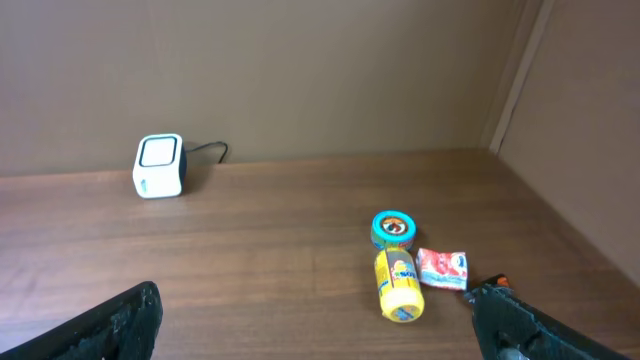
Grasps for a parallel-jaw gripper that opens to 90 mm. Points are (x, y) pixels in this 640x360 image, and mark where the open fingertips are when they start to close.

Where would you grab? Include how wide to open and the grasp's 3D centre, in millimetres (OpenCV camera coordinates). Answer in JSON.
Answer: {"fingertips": [[369, 286], [421, 284]], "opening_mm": 74, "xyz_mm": [112, 151, 460]}

